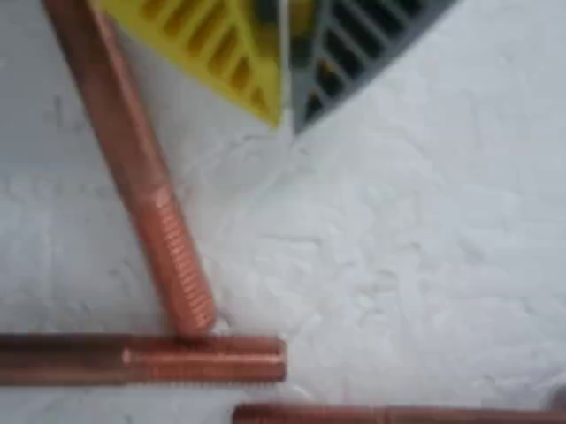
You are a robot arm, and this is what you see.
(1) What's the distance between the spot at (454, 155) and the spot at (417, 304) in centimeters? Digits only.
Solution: 5.0
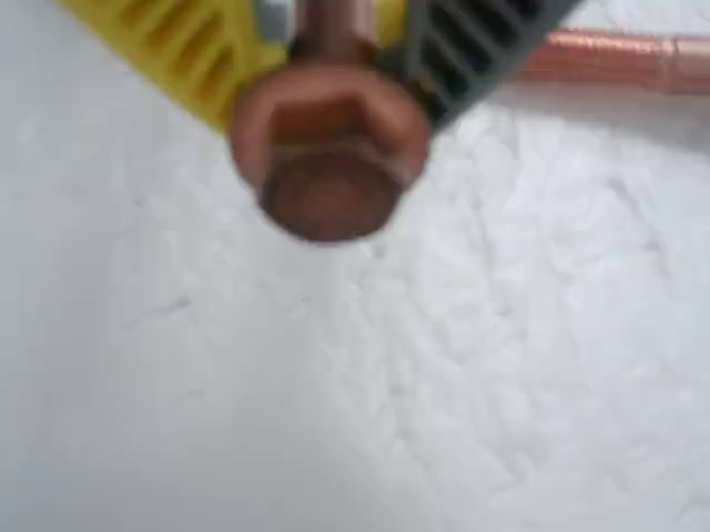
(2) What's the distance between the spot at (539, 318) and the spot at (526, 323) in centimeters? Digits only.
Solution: 0.5
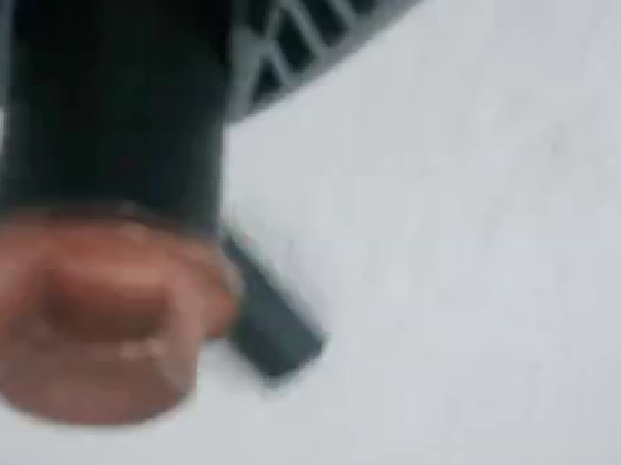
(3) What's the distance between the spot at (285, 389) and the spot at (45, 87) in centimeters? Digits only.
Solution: 19.0
